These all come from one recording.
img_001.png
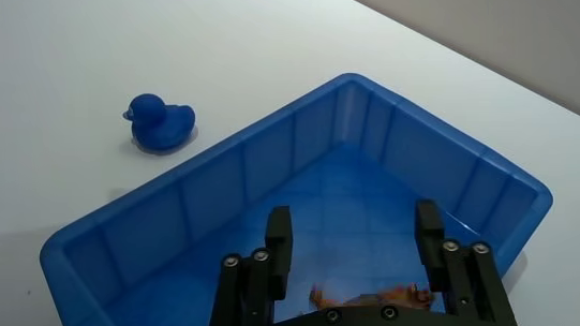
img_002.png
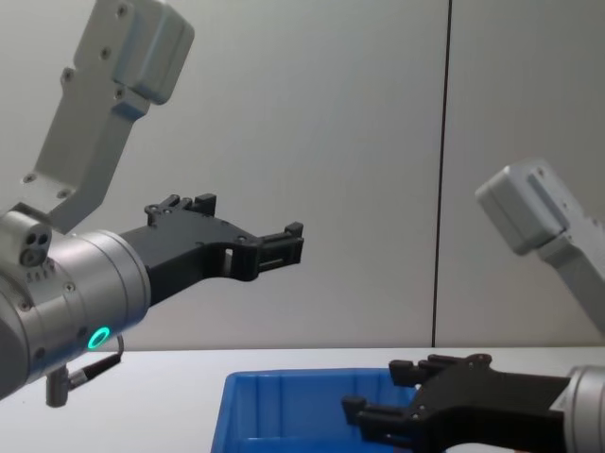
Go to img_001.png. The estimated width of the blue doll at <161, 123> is 0.06m.
